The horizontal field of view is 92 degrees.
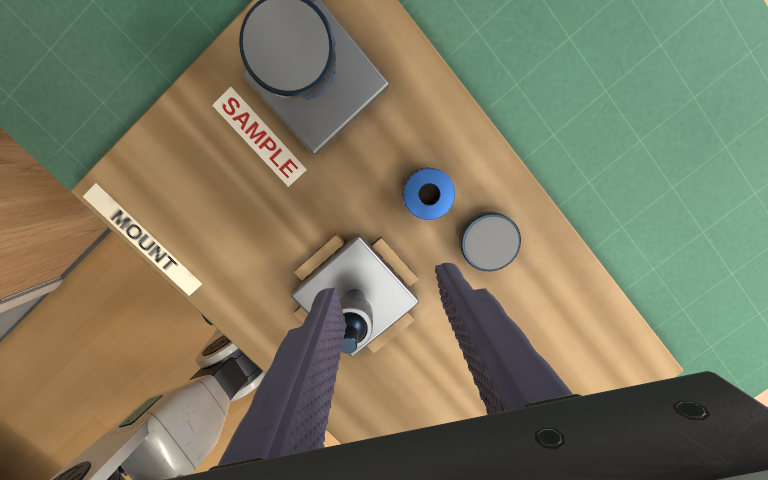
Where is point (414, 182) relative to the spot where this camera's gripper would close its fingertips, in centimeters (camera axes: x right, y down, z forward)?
(1.9, -7.3, 6.7)

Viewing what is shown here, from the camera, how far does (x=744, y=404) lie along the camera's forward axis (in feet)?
0.202

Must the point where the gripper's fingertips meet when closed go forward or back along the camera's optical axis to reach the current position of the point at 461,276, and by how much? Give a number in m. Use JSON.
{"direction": "back", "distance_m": 0.027}

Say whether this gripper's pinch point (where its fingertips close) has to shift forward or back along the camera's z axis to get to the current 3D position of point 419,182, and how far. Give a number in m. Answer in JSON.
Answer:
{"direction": "forward", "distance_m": 0.067}

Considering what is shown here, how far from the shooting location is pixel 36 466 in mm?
1361

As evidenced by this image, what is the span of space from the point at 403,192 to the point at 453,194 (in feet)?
0.121

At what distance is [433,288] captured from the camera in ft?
1.021

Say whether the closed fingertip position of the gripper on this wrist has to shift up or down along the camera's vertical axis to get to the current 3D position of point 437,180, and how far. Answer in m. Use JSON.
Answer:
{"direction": "up", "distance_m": 0.075}

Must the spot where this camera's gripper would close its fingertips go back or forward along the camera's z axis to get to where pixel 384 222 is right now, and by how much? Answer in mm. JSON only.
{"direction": "forward", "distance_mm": 92}

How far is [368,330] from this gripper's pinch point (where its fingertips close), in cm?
5.4

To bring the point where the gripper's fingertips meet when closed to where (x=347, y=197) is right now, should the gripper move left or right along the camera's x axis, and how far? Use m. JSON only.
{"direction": "left", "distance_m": 0.032}

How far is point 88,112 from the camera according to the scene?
28.7cm

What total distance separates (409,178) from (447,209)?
3.7 centimetres

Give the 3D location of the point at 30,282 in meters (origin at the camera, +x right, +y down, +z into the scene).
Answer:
(-1.007, 0.121, 1.061)

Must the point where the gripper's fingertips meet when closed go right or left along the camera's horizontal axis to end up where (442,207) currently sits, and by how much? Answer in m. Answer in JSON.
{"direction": "right", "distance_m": 0.040}

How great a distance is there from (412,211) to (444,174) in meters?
0.036

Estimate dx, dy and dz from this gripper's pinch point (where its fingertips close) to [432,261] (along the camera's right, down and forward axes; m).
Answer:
(0.037, -0.013, 0.100)

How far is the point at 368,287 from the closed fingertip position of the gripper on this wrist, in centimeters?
9.1

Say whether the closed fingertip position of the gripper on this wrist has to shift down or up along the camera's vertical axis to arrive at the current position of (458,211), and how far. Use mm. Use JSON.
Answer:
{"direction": "up", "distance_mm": 54}

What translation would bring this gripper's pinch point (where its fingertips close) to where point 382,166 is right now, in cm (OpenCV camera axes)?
(-0.4, -8.8, 8.2)
